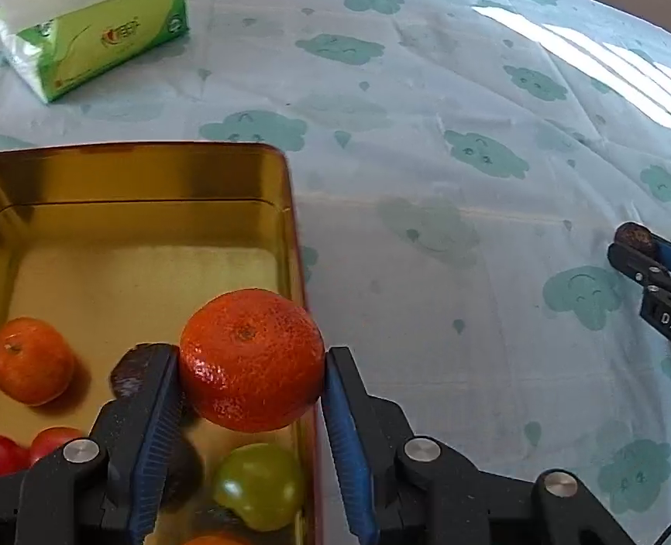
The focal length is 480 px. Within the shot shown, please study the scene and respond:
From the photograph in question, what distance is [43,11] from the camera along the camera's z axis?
241 mm

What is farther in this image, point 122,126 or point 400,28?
point 400,28

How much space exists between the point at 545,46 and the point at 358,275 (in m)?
0.370

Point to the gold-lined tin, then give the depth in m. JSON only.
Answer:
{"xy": [132, 169], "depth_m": 0.229}

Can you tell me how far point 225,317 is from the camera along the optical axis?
0.113 meters

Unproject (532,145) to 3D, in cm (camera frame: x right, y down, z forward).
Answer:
(15.8, -9.5, 34.4)

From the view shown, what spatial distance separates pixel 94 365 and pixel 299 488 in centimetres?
11.4

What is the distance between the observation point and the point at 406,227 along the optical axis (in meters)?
0.281

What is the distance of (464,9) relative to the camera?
0.440 meters

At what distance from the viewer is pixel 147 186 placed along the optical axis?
243 millimetres

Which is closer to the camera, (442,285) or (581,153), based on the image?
(442,285)

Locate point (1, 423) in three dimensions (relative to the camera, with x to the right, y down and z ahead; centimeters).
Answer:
(-15.5, 7.7, 18.0)

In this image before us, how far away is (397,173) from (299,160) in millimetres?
63

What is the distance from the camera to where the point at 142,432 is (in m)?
0.079

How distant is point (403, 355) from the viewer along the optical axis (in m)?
0.241

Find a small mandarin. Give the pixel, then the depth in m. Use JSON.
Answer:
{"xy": [31, 361], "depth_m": 0.171}

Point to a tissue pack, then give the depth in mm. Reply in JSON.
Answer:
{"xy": [93, 30], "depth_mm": 268}

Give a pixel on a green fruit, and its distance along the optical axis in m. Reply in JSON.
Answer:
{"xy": [259, 487], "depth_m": 0.168}

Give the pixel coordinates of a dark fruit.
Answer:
(135, 371)

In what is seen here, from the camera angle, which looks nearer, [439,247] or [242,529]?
[242,529]

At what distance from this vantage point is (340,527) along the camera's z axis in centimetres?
19.4
